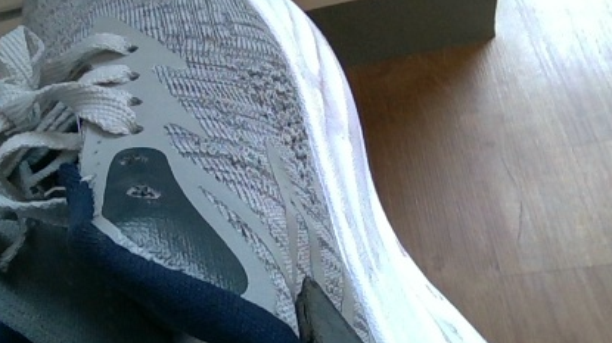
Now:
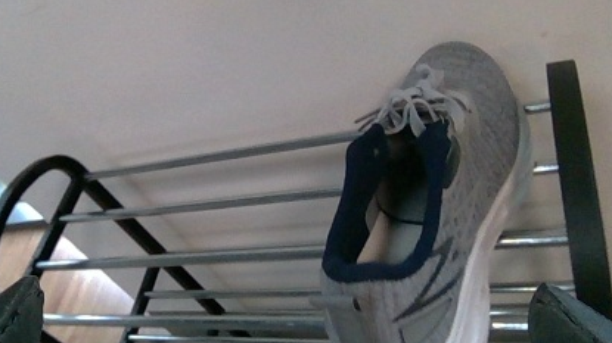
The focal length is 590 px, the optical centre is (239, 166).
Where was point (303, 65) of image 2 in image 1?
out of view
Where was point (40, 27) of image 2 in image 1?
out of view
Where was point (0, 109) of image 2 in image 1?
out of view
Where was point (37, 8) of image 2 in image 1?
out of view
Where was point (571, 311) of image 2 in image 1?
on the gripper
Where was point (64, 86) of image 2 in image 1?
out of view
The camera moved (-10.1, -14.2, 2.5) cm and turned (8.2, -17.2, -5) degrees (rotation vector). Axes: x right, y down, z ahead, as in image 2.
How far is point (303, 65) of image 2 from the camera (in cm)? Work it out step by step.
Same point in image 1: out of view, so can't triangulate
Estimated depth: about 50.0 cm
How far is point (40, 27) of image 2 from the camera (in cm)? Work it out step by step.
Same point in image 1: out of view, so can't triangulate
Estimated depth: about 54.2 cm
